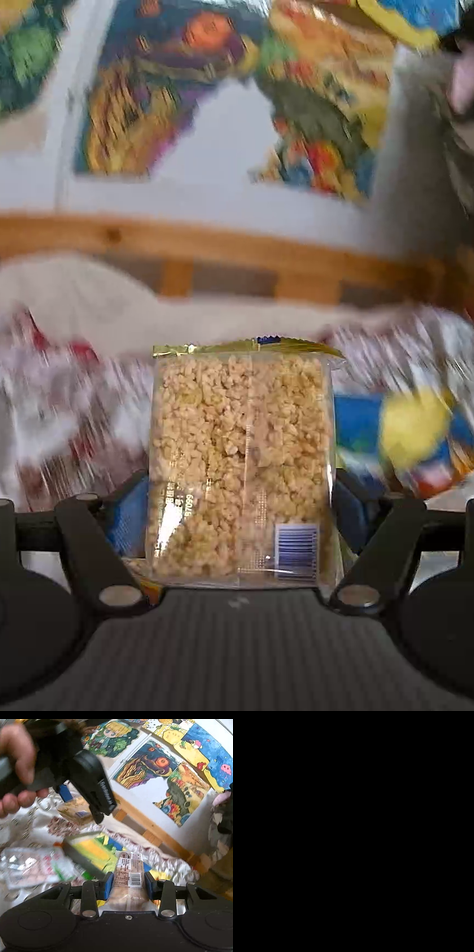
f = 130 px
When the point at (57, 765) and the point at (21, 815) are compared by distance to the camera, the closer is the point at (57, 765).
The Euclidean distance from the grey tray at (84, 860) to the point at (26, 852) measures 0.152m.
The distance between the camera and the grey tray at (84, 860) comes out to 0.335m.
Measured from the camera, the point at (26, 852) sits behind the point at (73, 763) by 0.121m.
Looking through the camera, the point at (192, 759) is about 0.659m away.
